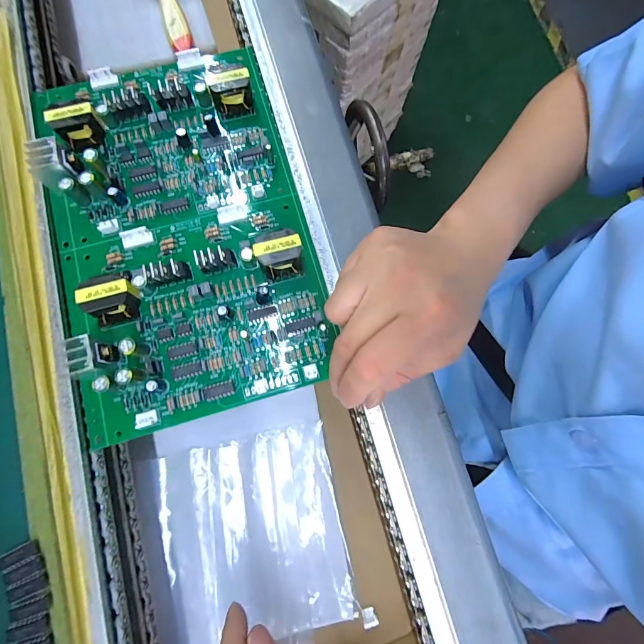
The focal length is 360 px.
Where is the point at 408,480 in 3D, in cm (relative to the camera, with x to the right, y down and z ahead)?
(4.9, 9.1, 20.9)

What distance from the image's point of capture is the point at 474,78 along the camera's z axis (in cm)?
125.9

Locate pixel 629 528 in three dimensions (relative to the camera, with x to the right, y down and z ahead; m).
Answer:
(0.161, 0.108, 0.191)

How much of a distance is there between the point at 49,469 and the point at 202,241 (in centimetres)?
16.0

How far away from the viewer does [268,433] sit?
1.049 feet

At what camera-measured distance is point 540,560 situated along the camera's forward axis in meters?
0.29

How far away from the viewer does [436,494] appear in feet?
0.68

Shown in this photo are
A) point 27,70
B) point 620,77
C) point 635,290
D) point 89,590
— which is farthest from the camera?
point 27,70

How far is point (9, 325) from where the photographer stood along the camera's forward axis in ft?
0.71

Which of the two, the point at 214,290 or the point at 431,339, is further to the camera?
the point at 214,290

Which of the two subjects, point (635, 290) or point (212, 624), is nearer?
point (635, 290)

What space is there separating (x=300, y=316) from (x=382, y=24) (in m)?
0.72

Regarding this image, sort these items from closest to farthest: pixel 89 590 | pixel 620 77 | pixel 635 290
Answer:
pixel 635 290 < pixel 89 590 < pixel 620 77

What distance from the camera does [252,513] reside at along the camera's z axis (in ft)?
0.99

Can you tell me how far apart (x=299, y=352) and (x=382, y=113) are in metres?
1.01

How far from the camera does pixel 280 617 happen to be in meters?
0.28

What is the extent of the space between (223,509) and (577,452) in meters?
0.26

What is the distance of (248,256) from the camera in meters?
0.23

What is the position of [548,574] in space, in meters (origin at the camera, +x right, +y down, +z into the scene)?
(0.185, 0.206, 0.298)

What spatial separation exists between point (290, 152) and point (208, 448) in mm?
247

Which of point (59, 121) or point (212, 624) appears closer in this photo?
point (59, 121)

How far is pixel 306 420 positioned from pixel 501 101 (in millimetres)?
1414

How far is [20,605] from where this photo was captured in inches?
7.23
